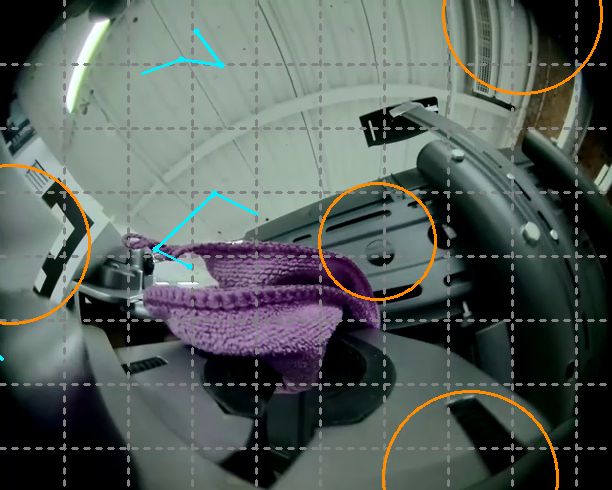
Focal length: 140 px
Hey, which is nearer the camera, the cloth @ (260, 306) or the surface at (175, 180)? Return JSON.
{"answer": "cloth @ (260, 306)"}
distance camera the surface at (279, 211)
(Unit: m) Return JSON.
{"answer_m": 2.037}
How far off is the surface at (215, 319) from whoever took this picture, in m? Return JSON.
{"answer_m": 0.052}
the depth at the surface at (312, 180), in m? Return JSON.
{"answer_m": 1.629}
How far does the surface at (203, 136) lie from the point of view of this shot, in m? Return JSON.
{"answer_m": 1.078}
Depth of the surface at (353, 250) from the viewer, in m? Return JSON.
{"answer_m": 0.150}
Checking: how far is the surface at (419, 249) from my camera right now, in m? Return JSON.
{"answer_m": 0.116}
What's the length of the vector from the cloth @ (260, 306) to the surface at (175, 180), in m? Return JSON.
{"answer_m": 2.297}
